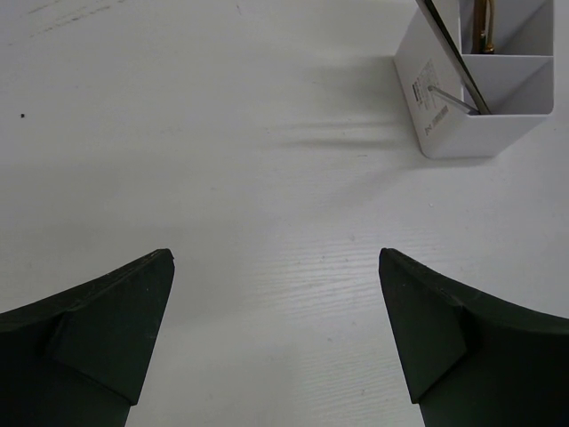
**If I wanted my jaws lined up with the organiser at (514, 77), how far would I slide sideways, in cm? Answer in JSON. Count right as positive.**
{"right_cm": 22}

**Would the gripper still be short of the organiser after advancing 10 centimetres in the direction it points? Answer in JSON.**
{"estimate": true}

